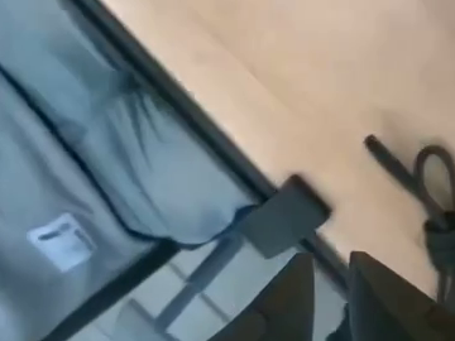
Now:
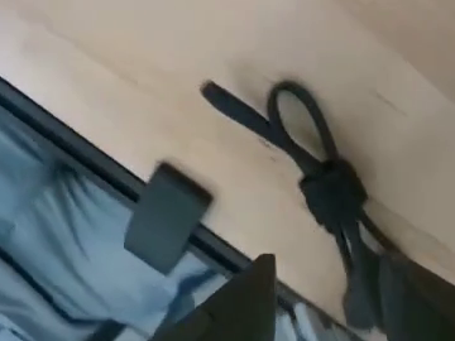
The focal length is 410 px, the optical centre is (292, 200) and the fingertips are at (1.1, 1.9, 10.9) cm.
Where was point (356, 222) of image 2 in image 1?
out of view
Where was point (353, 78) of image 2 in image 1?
out of view
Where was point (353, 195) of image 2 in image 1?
out of view
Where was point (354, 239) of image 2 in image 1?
out of view
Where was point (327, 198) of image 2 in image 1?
[448, 249]
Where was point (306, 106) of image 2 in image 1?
[450, 172]
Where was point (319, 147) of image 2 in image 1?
[448, 203]
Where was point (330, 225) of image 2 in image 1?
[441, 267]
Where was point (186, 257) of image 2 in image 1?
[289, 249]
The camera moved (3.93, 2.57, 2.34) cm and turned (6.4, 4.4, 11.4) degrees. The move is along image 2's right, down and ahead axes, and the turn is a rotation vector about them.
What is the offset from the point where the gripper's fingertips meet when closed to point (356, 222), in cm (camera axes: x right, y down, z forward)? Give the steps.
Match in image 1: out of view, so can't triangulate
Depth by eye: about 13.7 cm
Right of the camera = (x - centre x) * depth / focal length = (356 - 292) * 13.7 / 410 = 2.1 cm
Down from the camera = (y - centre y) * depth / focal length = (222 - 200) * 13.7 / 410 = 0.7 cm
Offset = (right, down, depth) - fingertips = (2.1, 0.7, 13.7) - (1.1, 1.9, 10.9) = (1.0, -1.2, 2.8) cm
Is that point where the fingertips would close? no
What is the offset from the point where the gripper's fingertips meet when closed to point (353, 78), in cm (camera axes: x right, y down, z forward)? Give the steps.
Match in image 1: out of view, so can't triangulate
Depth by eye: about 12.6 cm
Right of the camera = (x - centre x) * depth / focal length = (353 - 292) * 12.6 / 410 = 1.9 cm
Down from the camera = (y - centre y) * depth / focal length = (78 - 200) * 12.6 / 410 = -3.7 cm
Offset = (right, down, depth) - fingertips = (1.9, -3.7, 12.6) - (1.1, 1.9, 10.9) = (0.8, -5.6, 1.7) cm
Is that point where the fingertips would close? no
